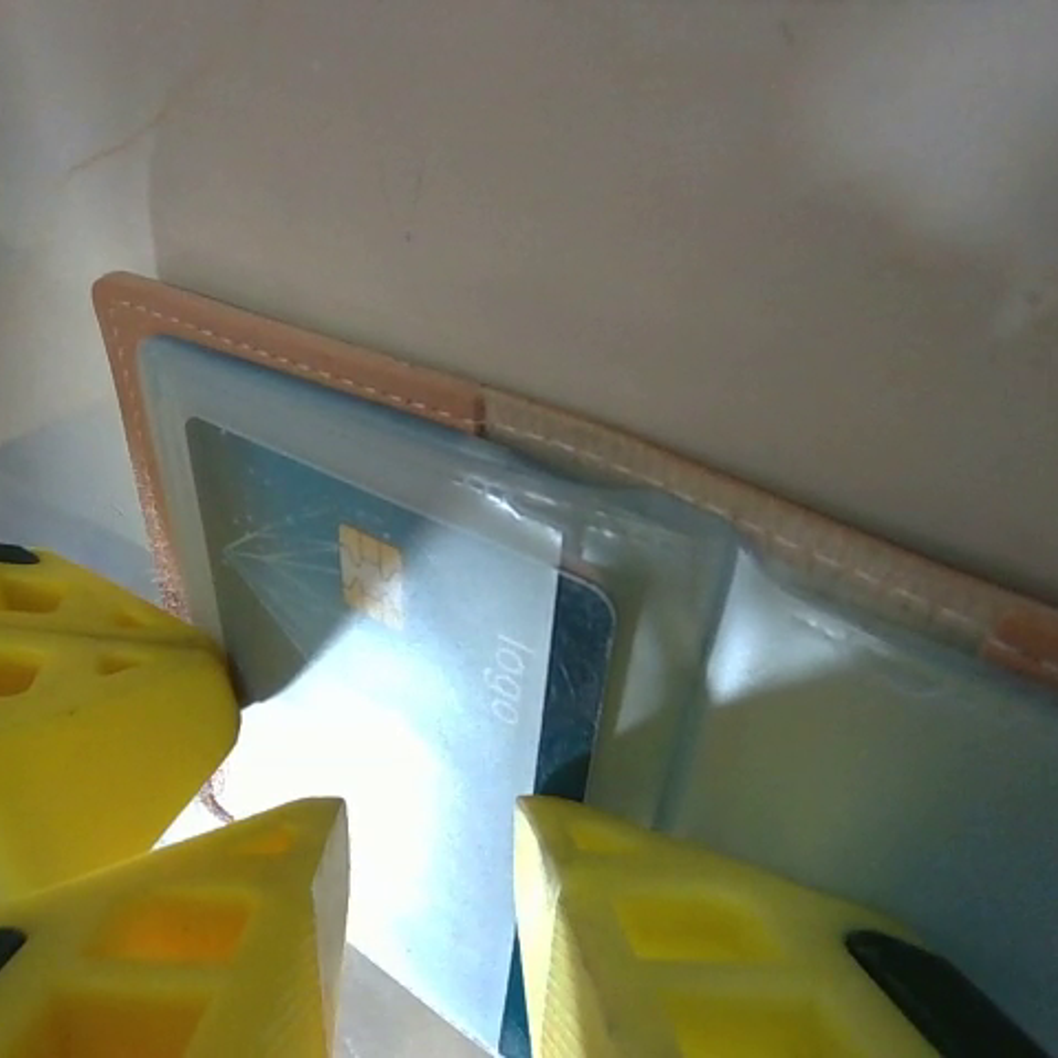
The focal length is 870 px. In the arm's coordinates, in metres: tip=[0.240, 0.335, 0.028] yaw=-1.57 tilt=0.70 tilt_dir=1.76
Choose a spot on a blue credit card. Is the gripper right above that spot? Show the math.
Blue credit card: at (419, 671)
Going straight down, the gripper lands at: (476, 797)
Error right in the image: about -0.009 m
Error up in the image: about 0.014 m
Image right, in the arm's axes = (cos(yaw), sin(yaw)) = (cos(-1.57), sin(-1.57)) = (0.001, -1.000)
Image up, in the arm's axes = (-sin(yaw), cos(yaw)) = (1.000, 0.001)
Move = error right * image right + error up * image up = -0.009 * (0.001, -1.000) + 0.014 * (1.000, 0.001) = (0.014, 0.009) m
Goal = tip + move = (0.240, 0.335) + (0.014, 0.009) = (0.254, 0.344) m
Distance to move = sqrt(0.014^2 + 0.009^2) = 0.017 m
Lined up (within 0.02 m)? 0.017 < 0.02, so yes
